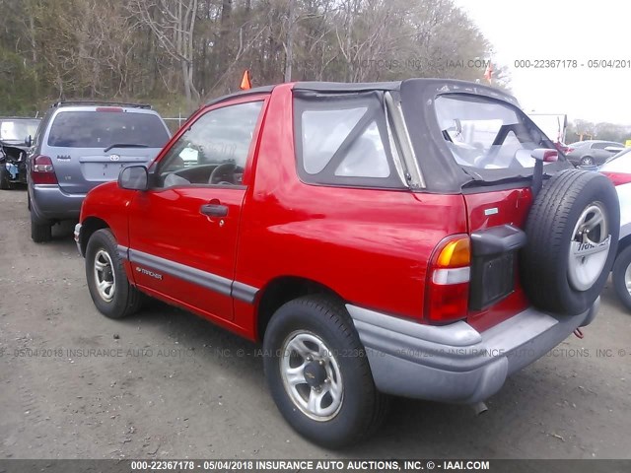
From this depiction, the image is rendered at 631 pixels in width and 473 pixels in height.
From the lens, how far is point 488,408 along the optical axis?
10.7ft

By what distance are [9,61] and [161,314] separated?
111ft

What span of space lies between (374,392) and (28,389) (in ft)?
7.52

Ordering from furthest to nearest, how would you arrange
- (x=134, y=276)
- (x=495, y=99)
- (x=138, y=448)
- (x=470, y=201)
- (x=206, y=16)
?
(x=206, y=16) → (x=134, y=276) → (x=495, y=99) → (x=138, y=448) → (x=470, y=201)

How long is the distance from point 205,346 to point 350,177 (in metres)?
2.12

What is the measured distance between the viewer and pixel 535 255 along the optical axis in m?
2.53

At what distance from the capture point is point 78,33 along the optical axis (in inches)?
1067

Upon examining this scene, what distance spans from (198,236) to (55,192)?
3.85 metres

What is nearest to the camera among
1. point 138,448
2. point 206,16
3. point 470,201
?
point 470,201

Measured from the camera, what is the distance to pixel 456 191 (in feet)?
7.50

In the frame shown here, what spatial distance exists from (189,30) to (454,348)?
28.0 meters

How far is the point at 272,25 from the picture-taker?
27172 mm

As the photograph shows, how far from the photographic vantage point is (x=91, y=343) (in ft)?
13.3

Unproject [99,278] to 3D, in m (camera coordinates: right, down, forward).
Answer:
(-1.93, 0.37, 4.63)

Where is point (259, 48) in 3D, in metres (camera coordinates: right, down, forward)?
(-3.22, -10.84, 30.02)

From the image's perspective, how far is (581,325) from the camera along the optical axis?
3080mm

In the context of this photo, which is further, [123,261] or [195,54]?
[195,54]

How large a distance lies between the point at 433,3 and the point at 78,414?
24.8 metres

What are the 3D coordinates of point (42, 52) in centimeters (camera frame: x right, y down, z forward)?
(-1621, -1093, 3091)

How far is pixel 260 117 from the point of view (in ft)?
10.1

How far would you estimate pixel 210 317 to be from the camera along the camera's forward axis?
3.40m

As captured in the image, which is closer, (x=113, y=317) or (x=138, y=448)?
(x=138, y=448)

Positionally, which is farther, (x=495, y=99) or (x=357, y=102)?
(x=495, y=99)
